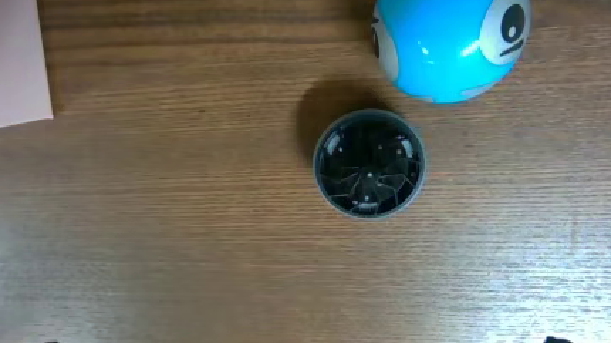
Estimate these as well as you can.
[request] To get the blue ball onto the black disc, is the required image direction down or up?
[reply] down
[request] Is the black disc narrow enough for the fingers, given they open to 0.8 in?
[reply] no
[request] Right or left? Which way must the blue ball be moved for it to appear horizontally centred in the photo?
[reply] left
